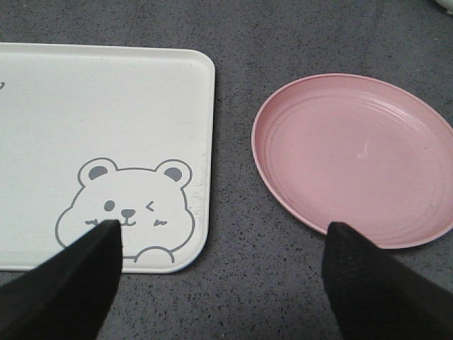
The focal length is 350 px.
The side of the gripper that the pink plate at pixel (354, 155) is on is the right.
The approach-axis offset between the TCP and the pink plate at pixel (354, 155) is 0.22 metres.
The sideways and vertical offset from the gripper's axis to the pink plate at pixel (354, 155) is 0.13 metres to the right and 0.05 metres down.
